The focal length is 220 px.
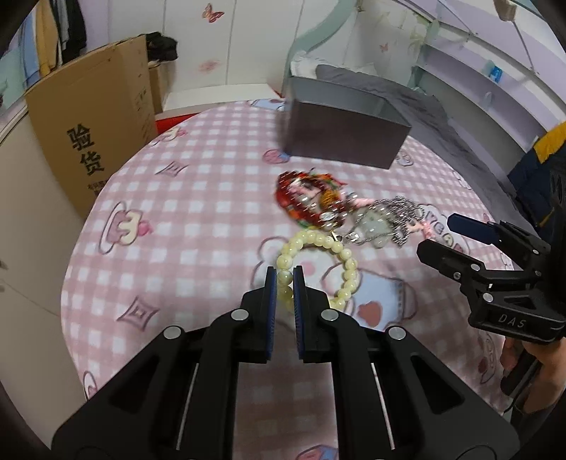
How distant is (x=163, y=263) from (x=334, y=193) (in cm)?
15.4

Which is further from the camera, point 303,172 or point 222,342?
point 303,172

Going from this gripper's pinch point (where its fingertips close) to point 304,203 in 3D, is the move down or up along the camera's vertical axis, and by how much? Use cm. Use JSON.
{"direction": "up", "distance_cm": 4.7}

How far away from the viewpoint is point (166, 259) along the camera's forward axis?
14.3 cm

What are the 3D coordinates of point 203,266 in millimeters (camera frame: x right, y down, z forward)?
(-57, 34, 146)

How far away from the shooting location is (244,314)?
75 mm

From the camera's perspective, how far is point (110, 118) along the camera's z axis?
1.575 feet

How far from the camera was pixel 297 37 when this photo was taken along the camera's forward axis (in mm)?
1018

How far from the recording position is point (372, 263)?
0.555ft

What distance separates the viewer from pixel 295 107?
0.19m

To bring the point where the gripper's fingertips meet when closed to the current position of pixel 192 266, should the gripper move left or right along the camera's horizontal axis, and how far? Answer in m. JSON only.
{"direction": "left", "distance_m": 0.065}

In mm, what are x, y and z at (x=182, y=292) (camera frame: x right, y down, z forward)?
(-69, 51, 131)

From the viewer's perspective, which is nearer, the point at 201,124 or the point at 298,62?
the point at 201,124

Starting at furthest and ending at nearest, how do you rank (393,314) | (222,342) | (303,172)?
(303,172)
(393,314)
(222,342)

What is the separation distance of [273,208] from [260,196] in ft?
0.06

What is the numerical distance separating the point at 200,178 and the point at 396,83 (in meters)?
1.51

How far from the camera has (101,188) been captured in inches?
25.55

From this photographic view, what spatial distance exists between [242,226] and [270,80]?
140.3 cm

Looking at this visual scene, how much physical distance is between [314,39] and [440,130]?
37.60 inches

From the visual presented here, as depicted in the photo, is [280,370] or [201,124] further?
[201,124]

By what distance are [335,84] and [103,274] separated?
33.4 cm

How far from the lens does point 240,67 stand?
1098mm

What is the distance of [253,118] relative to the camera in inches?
11.15

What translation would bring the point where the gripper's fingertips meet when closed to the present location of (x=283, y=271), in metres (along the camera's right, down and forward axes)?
(0.000, 0.000, 0.007)

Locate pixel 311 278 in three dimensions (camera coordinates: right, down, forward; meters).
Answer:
(0.020, 0.044, 0.153)

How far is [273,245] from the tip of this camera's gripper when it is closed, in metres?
0.04

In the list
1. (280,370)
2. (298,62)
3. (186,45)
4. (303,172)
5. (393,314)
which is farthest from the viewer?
(298,62)
